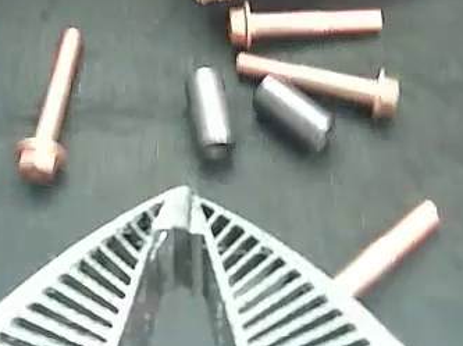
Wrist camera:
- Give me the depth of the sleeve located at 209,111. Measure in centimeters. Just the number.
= 26.2
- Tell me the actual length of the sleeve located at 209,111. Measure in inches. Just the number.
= 1.6
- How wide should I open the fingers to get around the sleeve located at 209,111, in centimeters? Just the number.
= 1.5
